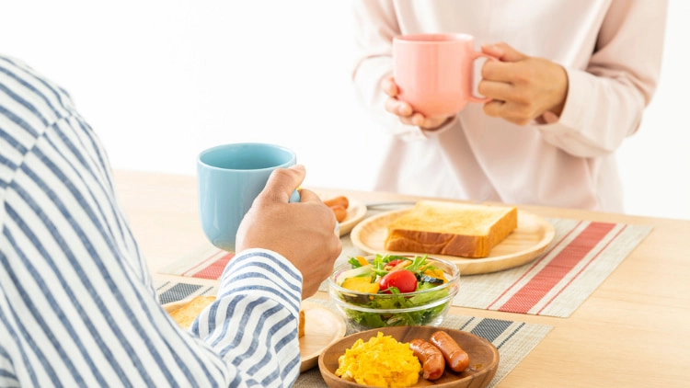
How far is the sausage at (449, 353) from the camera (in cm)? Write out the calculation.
Endpoints: (435, 332), (465, 370)
Actual span ≈ 3.9 cm
Span in pixels = √((465 − 435)² + (370 − 332)²) = 48 px
Focal length ≈ 1600 px
Depth = focal length × actual span / span in pixels = 1600 × 3.9 / 48 = 130.0 cm
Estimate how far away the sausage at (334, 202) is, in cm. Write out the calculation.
Endpoints: (323, 201), (349, 203)
Actual span ≈ 2.8 cm
Span in pixels = √((349 − 323)² + (203 − 201)²) = 26 px
Depth = focal length × actual span / span in pixels = 1600 × 2.8 / 26 = 172.3 cm
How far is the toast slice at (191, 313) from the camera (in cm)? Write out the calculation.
Endpoints: (175, 321), (215, 297)
Actual span ≈ 4.1 cm
Span in pixels = √((215 − 175)² + (321 − 297)²) = 47 px
Depth = focal length × actual span / span in pixels = 1600 × 4.1 / 47 = 139.6 cm
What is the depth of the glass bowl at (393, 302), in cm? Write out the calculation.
Endpoints: (329, 296), (459, 284)
Actual span ≈ 11.2 cm
Span in pixels = √((459 − 329)² + (296 − 284)²) = 131 px
Depth = focal length × actual span / span in pixels = 1600 × 11.2 / 131 = 136.8 cm
